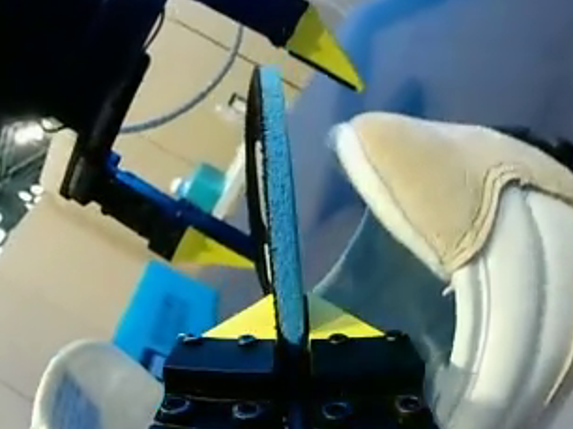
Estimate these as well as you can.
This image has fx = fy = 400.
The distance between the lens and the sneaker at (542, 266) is 7 cm.
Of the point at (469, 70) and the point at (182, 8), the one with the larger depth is the point at (182, 8).
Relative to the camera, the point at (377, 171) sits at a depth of 8 cm.
